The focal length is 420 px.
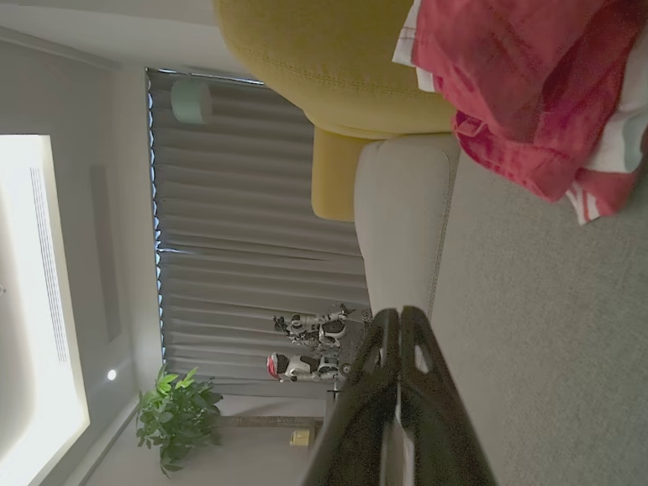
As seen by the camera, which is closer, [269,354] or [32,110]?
[32,110]

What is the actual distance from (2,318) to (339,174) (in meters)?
2.168

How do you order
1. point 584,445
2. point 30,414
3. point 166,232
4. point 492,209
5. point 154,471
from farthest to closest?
point 166,232
point 154,471
point 30,414
point 492,209
point 584,445

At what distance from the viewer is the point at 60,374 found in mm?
3095

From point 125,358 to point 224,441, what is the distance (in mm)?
1298

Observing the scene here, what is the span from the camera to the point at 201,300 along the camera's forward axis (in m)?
4.140

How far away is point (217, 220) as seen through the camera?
3.990 meters

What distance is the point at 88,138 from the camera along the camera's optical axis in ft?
11.471

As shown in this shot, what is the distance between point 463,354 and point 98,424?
4210 mm

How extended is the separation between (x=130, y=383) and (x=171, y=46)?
3143 millimetres

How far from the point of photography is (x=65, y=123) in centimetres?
320.8

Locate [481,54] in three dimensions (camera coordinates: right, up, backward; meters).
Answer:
(0.047, 0.056, -0.123)

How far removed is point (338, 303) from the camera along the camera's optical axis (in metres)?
3.818

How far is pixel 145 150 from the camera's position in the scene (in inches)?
151.18

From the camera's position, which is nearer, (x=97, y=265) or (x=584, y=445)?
(x=584, y=445)

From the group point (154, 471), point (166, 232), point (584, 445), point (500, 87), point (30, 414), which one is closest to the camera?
point (500, 87)

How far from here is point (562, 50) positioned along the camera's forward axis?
119mm

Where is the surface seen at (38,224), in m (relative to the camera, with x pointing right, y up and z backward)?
(-1.746, 0.099, -2.880)

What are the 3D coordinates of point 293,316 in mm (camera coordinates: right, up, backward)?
(-268, -670, -3817)

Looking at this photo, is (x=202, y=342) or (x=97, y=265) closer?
(x=97, y=265)

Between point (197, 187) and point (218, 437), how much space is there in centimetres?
219.3

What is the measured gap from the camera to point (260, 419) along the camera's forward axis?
366.0cm

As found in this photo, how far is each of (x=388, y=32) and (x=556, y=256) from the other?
402mm
